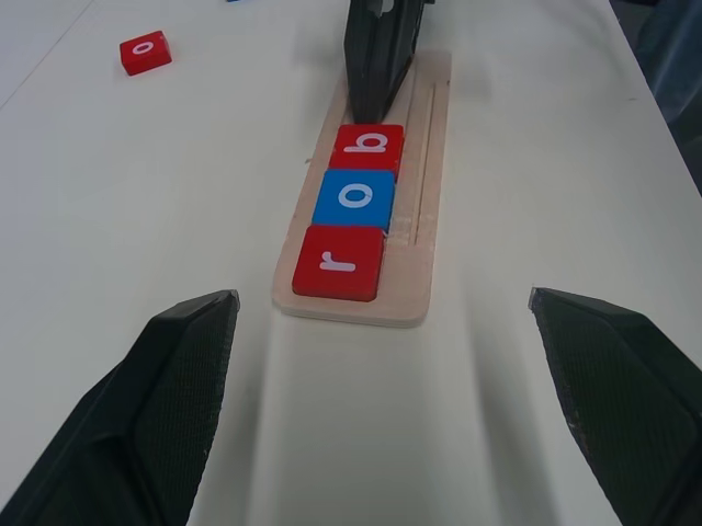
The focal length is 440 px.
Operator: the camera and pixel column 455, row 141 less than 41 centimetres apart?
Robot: yes
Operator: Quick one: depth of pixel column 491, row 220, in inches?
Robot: 6.9
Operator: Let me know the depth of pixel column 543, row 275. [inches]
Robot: 6.2
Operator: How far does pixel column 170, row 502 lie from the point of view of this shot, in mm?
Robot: 67
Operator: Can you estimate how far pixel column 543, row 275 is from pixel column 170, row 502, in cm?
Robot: 13.7
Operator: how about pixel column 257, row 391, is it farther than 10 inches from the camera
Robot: no
